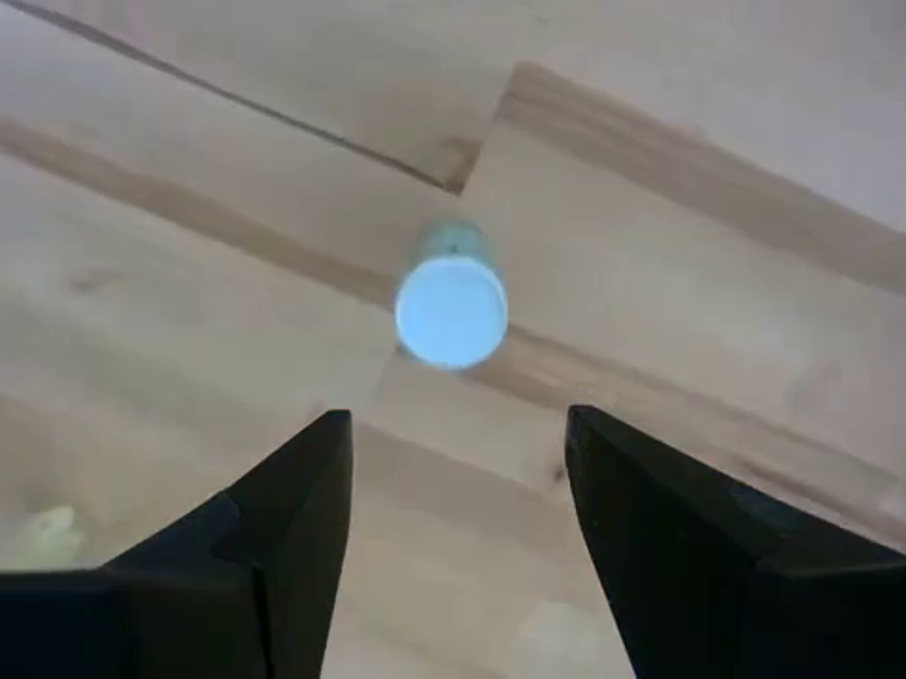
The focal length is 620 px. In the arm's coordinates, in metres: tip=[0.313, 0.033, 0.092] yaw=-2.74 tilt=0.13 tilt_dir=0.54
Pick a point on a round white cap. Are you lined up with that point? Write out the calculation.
Round white cap: pixel (452, 314)
Spot straight below the gripper: (480, 361)
Gap right in the picture ≈ -0.007 m
Gap up in the picture ≈ 0.011 m
Picture right, in the arm's axes = (cos(yaw), sin(yaw)) = (cos(-2.74), sin(-2.74)) = (-0.920, -0.391)
Picture up, in the arm's axes = (-sin(yaw), cos(yaw)) = (0.391, -0.920)
Move = gap right * picture right + gap up * picture up = -0.007 * (-0.920, -0.391) + 0.011 * (0.391, -0.920) = (0.011, -0.007) m
New position = tip + move = (0.313, 0.033) + (0.011, -0.007) = (0.324, 0.026) m
Distance to move = sqrt(0.011^2 + (-0.007)^2) = 0.013 m
Lined up (within 0.02 m)? 0.013 < 0.02, so yes
